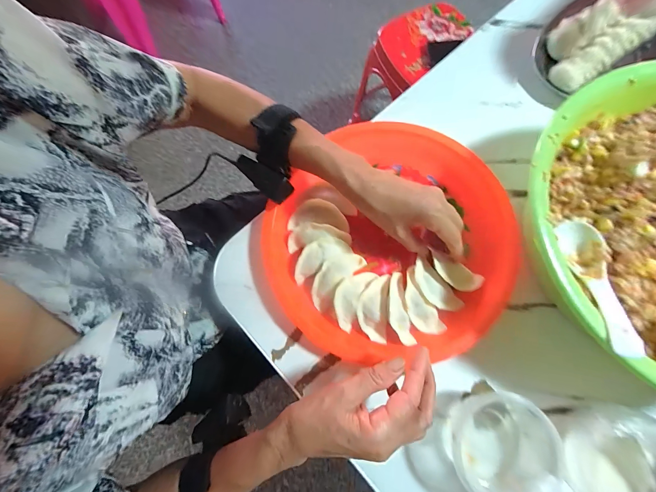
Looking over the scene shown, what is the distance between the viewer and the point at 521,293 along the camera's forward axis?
0.35m

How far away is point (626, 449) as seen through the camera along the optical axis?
289 mm

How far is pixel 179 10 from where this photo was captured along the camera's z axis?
1.23 meters

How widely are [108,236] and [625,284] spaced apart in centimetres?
44.1

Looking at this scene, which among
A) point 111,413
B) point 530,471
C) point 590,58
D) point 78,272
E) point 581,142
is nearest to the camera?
point 78,272

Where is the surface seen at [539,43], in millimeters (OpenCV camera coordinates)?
(300, -287, 397)

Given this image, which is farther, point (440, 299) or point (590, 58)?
point (590, 58)

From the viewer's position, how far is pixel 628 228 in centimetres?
28.0

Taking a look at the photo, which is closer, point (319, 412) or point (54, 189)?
point (54, 189)

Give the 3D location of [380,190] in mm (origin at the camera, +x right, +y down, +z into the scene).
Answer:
(53, -56, 284)

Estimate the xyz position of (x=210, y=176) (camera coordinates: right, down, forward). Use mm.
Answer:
(-468, -278, 1115)

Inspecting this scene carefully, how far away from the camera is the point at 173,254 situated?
28.7 cm

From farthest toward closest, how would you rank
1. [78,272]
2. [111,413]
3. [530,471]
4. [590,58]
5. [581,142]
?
[590,58]
[581,142]
[530,471]
[111,413]
[78,272]

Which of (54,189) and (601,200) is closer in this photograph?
(54,189)

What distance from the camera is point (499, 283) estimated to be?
1.131ft

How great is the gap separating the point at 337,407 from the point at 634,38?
0.63 meters

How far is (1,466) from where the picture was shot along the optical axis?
0.13m

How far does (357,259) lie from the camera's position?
348mm

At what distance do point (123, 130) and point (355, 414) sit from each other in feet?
0.99

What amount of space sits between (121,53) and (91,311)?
20.2 centimetres

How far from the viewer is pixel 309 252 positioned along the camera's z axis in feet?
1.11

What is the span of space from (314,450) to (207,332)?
21.7 cm

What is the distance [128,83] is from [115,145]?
0.168 feet
